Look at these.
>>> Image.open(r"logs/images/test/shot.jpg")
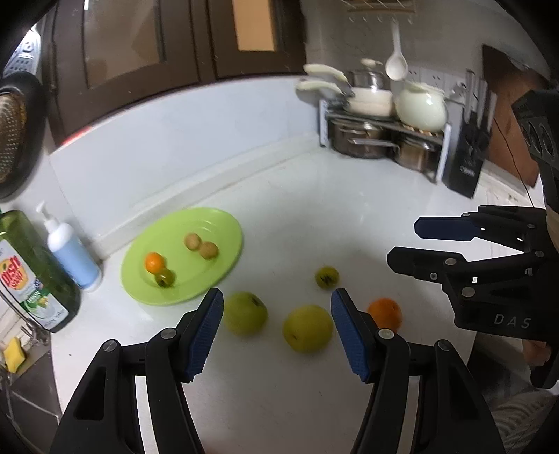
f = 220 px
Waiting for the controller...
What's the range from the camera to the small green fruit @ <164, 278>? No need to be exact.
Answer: 27 cm from the camera.
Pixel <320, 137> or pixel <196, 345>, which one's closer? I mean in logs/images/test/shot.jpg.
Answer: Pixel <196, 345>, it seems.
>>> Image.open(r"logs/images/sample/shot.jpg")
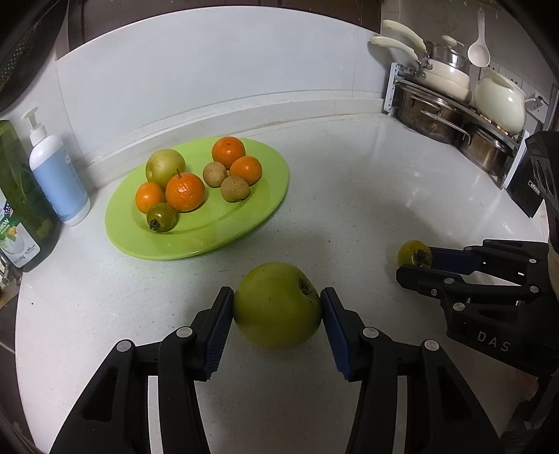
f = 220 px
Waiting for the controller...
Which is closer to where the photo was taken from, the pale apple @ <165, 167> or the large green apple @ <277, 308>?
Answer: Pretty sure it's the large green apple.
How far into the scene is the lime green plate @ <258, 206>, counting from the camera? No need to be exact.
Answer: It's roughly 20 cm from the lens.
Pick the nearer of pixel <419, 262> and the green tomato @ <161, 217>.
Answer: The closer one is pixel <419, 262>.
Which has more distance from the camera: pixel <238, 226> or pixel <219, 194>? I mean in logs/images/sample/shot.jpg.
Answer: Farther: pixel <219, 194>
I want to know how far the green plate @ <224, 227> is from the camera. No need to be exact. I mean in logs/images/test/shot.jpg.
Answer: Roughly 36 cm from the viewpoint.
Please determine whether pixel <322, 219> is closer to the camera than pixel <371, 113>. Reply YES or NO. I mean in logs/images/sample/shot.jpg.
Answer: YES
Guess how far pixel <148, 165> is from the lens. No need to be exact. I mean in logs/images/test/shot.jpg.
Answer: Around 36 cm.
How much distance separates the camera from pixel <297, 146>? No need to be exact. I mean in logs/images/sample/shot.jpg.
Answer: 31 cm, roughly.
